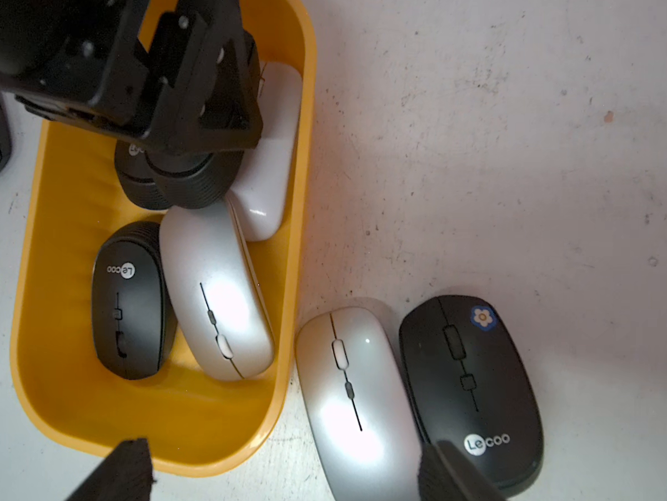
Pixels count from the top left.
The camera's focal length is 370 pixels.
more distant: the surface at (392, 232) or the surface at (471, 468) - The surface at (392, 232)
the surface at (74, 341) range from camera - 9 in
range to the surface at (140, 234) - 9 in
